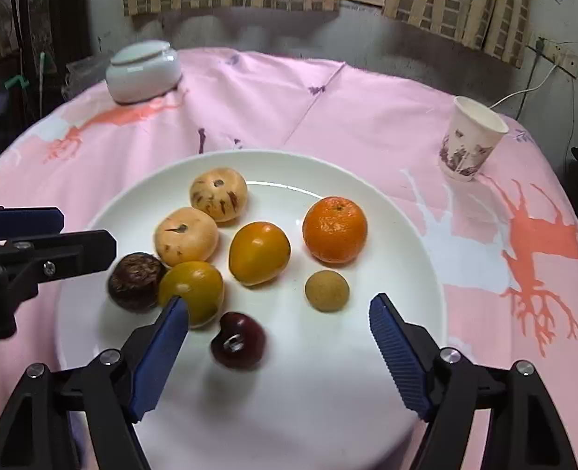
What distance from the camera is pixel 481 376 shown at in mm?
66

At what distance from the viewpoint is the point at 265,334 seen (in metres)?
0.16

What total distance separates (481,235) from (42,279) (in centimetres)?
31.7

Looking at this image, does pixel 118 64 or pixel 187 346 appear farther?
pixel 118 64

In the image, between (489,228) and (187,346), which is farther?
(489,228)

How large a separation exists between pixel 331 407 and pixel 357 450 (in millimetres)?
34

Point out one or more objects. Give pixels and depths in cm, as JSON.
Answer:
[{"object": "cherry", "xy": [238, 341], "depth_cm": 14.5}, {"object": "paper cup", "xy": [470, 141], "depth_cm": 25.0}, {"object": "plate", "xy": [331, 432], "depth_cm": 12.9}]

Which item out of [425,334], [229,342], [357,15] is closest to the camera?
[425,334]

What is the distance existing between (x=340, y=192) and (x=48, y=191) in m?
0.33

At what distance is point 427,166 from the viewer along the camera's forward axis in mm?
300

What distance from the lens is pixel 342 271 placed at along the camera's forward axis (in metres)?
0.20

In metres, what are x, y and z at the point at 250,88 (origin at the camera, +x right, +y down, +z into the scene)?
(-0.059, -0.226, 0.401)

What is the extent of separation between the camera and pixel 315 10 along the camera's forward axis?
0.72 metres

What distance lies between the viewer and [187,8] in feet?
2.66

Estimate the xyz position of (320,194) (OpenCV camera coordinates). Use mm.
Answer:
(26, -33, 236)

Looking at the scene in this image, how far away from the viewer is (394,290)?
0.19m

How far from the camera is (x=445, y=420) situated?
50 millimetres

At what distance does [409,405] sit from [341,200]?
14.4cm
